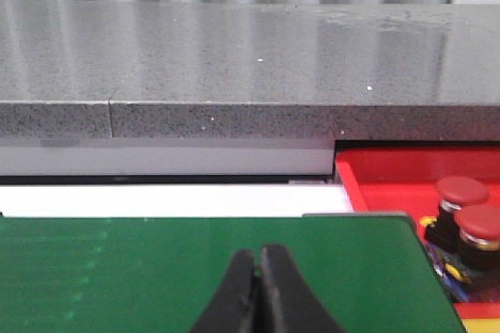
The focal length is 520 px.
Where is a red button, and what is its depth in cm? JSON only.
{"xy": [463, 191], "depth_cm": 38.7}
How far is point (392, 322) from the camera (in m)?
0.27
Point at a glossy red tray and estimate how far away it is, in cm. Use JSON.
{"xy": [384, 178], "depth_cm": 54.8}
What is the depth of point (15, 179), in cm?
55.1
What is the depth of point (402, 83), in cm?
56.2
